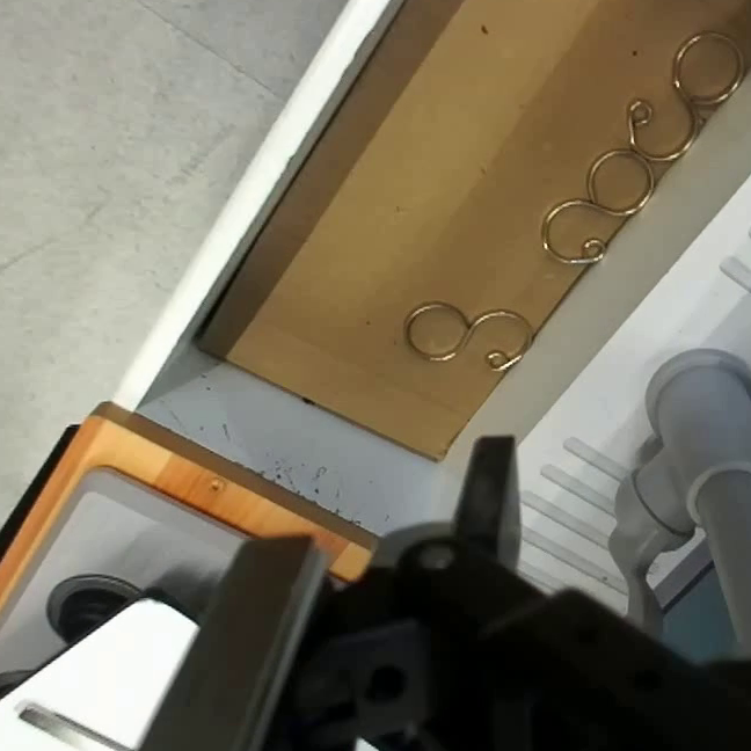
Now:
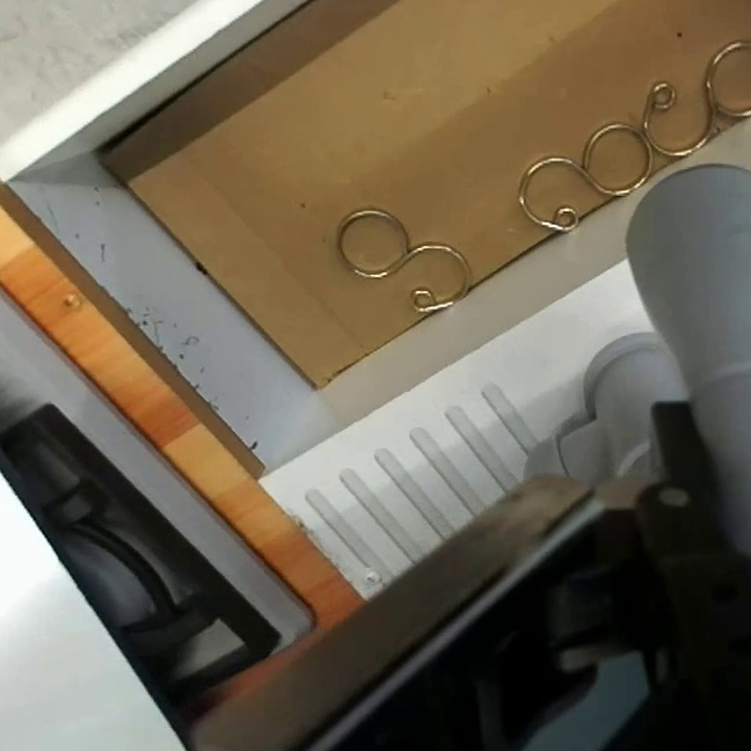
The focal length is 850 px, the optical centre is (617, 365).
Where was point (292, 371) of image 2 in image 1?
[413, 455]
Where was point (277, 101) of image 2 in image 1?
[313, 246]
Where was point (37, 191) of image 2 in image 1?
[159, 406]
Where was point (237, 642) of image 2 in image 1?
hidden
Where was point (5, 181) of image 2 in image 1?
[133, 410]
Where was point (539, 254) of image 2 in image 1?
[581, 289]
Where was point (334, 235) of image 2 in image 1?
[402, 336]
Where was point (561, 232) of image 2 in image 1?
[593, 263]
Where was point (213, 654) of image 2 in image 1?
hidden
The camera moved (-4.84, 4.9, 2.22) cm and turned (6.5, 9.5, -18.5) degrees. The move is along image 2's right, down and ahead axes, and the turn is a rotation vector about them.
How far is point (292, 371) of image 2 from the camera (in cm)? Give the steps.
In image 1: (413, 455)
Lens distortion: small
Corrected for the turn = (413, 455) rotated by (-6.5, -9.5, 18.5) degrees = (218, 462)
Shift in y = 462 - 371 = 91 px
Pixels from centre = 462 - 365 = 97 px
Depth = (focal length × move down - pixels from centre × move ahead) / shift = (850 × 4.9 - 97 × 2.22) / 91 = (4165 - 215.34) / 91 = 3949.66 / 91 = 43.4 cm
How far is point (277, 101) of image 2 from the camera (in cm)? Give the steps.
In image 1: (313, 246)
Lens distortion: small
Corrected for the turn = (313, 246) rotated by (-6.5, -9.5, 18.5) degrees = (194, 218)
Shift in y = 218 - 101 = 117 px
Pixels from centre = 218 - 365 = -147 px
Depth = (focal length × move down - pixels from centre × move ahead) / shift = (850 × 4.9 - (-147) × 2.22) / 117 = (4165 - (-326.34)) / 117 = 4491.34 / 117 = 38.4 cm
